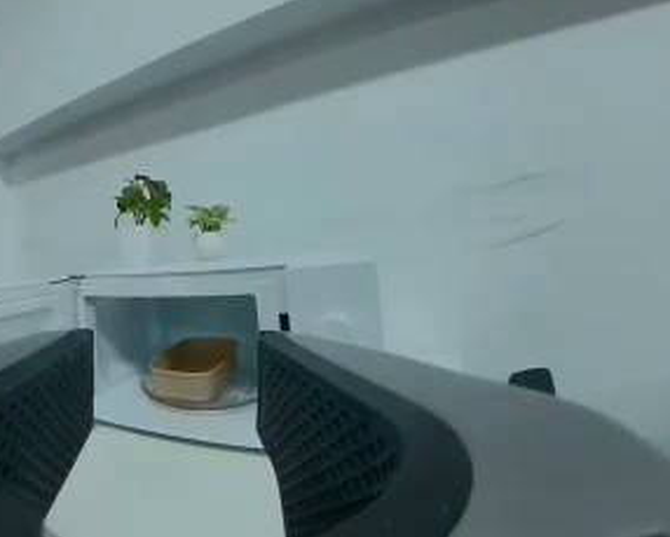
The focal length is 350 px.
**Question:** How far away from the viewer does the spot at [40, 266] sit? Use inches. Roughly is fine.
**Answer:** 40 inches.

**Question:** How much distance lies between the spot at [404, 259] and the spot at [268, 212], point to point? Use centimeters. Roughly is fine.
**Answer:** 31 centimeters.

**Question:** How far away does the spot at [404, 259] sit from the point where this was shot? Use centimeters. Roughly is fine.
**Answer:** 79 centimeters.

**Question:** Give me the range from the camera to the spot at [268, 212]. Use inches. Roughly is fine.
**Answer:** 32 inches.

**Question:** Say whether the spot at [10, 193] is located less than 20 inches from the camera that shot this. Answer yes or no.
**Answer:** No.

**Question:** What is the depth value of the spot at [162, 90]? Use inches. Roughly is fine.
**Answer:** 32 inches.

